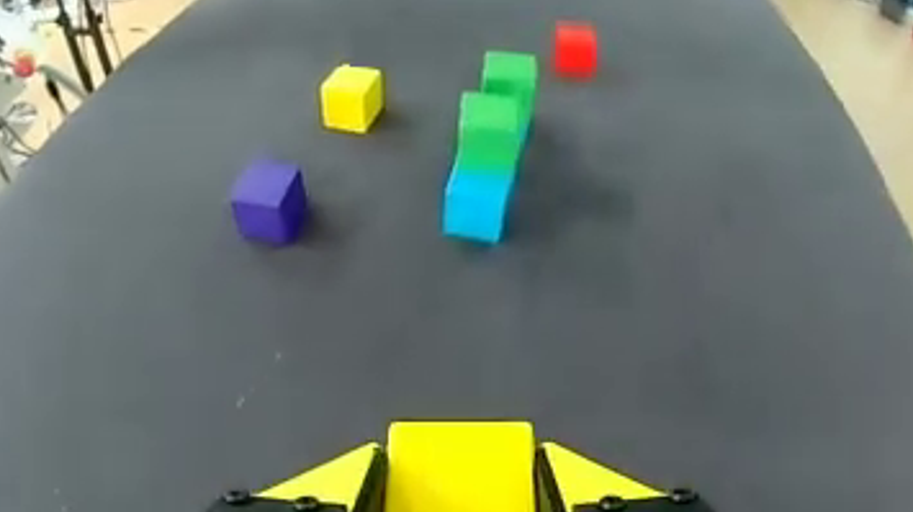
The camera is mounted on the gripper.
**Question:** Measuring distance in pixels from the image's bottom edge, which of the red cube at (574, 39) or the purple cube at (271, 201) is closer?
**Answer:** The purple cube.

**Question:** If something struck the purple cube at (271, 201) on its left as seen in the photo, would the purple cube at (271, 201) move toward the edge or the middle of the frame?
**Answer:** The middle.

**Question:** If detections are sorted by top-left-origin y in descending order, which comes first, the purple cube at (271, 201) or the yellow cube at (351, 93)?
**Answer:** The purple cube.

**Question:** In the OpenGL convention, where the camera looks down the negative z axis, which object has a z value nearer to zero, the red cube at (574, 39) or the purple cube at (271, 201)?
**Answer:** The purple cube.

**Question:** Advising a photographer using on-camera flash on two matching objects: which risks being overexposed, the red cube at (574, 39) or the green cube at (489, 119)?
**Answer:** The green cube.

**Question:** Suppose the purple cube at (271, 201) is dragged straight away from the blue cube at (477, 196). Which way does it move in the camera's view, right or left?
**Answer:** Left.

